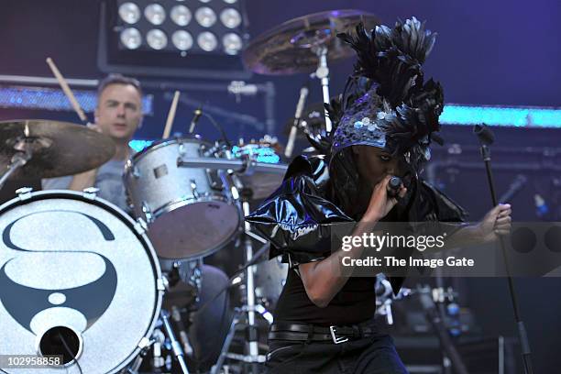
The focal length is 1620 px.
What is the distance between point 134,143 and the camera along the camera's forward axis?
13.5 meters

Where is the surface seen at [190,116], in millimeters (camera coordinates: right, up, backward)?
(-796, 618, -14315)

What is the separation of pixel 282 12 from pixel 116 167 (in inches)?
157

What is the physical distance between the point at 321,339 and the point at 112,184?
16.0 feet

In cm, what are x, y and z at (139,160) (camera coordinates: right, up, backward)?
(-79, 15, -915)

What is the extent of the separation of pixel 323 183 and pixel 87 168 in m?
3.20

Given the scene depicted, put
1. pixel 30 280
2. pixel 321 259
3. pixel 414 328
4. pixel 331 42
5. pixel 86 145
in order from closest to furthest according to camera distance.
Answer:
pixel 321 259 < pixel 30 280 < pixel 86 145 < pixel 331 42 < pixel 414 328

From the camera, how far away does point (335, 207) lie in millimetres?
5848

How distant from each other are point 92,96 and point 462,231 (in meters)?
7.72

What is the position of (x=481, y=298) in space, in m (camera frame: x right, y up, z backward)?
(1.67, -0.92, -13.44)

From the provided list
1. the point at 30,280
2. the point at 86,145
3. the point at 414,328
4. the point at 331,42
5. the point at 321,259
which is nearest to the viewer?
the point at 321,259

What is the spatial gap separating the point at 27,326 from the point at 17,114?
7.02 metres

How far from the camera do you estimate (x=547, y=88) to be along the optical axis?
14.1 m

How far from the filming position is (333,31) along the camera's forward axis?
33.6 feet

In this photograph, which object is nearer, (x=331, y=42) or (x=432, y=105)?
(x=432, y=105)

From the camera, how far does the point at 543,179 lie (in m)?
13.9

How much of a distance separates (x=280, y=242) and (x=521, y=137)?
28.2ft

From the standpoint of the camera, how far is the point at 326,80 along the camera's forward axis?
1051 centimetres

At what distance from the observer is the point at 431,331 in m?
12.6

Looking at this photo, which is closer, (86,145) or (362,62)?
(362,62)

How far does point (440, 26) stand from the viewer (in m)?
14.3

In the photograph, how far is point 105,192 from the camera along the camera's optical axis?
1054 centimetres

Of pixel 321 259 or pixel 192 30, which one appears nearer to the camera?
pixel 321 259
